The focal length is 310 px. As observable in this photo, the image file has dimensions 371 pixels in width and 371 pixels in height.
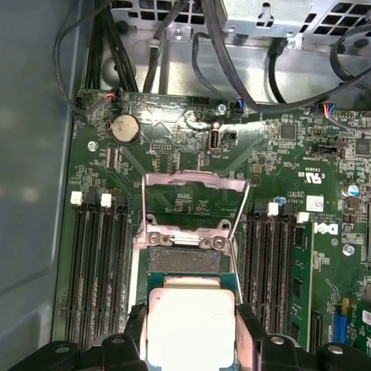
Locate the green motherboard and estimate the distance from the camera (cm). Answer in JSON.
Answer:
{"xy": [291, 148], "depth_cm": 23.6}

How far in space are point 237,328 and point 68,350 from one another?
8.0 centimetres

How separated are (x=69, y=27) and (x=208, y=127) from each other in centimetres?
11.8

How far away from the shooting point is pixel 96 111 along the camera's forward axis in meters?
0.229

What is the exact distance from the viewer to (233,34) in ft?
0.841

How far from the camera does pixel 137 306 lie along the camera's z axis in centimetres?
14.7

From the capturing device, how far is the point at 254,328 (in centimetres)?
12.4

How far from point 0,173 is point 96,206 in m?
0.081

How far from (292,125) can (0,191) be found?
201 mm

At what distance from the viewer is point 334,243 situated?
230 millimetres

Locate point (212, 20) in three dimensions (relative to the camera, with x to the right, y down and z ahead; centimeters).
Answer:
(1.5, -8.9, 16.7)

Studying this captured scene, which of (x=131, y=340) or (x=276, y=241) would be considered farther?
(x=276, y=241)

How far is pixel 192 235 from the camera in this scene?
0.711 feet

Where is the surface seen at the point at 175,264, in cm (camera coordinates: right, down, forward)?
(-0.7, 5.7, 21.9)

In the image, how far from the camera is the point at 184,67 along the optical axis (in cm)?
25.1

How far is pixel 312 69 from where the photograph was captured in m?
0.257

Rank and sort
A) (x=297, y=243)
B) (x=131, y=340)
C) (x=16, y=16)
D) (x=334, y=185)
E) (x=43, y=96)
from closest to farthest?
1. (x=131, y=340)
2. (x=16, y=16)
3. (x=43, y=96)
4. (x=297, y=243)
5. (x=334, y=185)

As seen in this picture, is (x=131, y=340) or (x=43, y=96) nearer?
(x=131, y=340)
